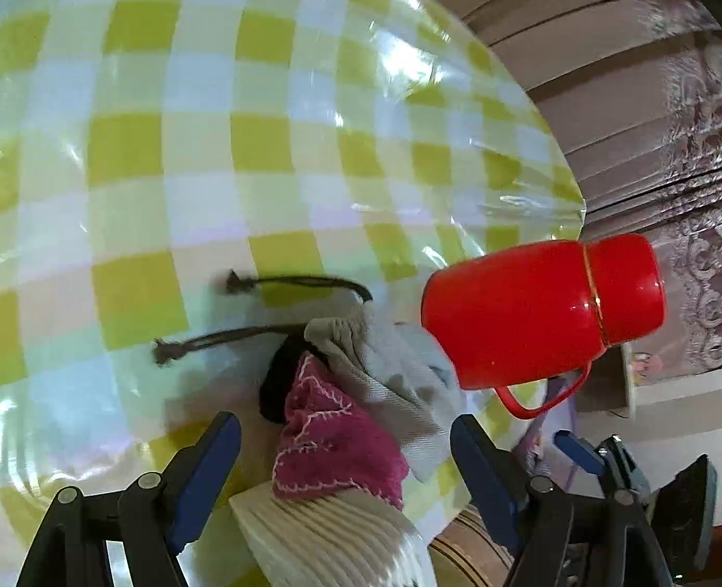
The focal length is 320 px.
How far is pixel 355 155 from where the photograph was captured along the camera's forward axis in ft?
0.995

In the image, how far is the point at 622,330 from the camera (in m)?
0.192

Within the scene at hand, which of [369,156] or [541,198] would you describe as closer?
[369,156]

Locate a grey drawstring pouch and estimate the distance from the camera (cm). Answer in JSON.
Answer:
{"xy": [392, 375], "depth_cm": 18.7}

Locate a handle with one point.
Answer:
(574, 389)

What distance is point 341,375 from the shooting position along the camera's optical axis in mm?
178

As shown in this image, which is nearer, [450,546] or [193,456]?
[193,456]

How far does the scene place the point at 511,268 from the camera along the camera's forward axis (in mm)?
256

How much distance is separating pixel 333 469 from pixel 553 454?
0.723 meters

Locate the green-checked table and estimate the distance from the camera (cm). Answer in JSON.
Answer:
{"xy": [142, 151], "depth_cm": 16.8}

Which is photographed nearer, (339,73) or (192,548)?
(192,548)

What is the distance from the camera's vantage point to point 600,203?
40.09 inches

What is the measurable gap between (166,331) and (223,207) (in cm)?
9.6

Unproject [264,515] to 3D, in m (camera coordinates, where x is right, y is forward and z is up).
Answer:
(-0.048, 0.127, -0.110)

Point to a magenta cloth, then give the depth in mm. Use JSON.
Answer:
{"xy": [335, 448], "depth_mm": 148}

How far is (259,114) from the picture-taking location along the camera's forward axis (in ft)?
0.753

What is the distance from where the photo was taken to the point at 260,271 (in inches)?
8.52

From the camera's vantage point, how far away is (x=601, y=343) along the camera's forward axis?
0.205 m

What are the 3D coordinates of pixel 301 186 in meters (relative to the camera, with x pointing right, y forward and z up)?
(-0.049, 0.258, 0.092)

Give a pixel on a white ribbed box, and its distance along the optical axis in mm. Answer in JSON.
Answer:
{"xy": [350, 563], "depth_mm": 89}

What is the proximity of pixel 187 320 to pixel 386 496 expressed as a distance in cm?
15.4

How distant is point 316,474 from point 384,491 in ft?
0.121
